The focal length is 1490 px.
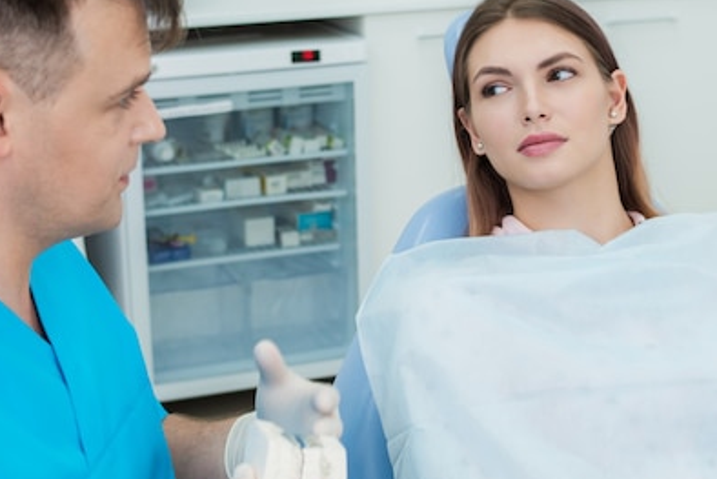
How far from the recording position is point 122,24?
1356 millimetres

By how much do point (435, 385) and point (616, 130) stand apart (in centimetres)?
61

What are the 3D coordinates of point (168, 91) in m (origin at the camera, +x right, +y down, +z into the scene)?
(-0.43, -0.33, 3.36)

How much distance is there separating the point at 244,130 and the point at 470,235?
5.09 feet

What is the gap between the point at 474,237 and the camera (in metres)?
2.05

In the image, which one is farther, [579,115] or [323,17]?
[323,17]

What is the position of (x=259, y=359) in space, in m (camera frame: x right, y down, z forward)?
(-0.10, 0.12, 1.46)

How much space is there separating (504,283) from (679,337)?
0.75 ft

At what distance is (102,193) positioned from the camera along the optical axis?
1390 millimetres

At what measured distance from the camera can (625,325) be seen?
192cm

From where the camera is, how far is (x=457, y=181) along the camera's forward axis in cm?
362

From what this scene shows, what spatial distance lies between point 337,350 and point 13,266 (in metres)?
2.36

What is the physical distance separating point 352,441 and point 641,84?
2.03 m

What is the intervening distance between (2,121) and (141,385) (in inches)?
16.9

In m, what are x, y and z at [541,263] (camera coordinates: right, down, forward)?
(0.24, 0.03, 1.98)

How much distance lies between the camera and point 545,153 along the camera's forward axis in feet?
6.76

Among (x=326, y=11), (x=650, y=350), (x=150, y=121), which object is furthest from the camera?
(x=326, y=11)

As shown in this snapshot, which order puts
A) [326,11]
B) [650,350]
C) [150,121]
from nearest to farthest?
[150,121]
[650,350]
[326,11]

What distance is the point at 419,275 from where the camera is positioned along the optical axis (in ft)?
6.30

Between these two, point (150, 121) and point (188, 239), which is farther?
point (188, 239)

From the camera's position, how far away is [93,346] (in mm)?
1561

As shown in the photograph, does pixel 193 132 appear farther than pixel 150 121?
Yes

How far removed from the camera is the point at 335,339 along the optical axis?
380 centimetres
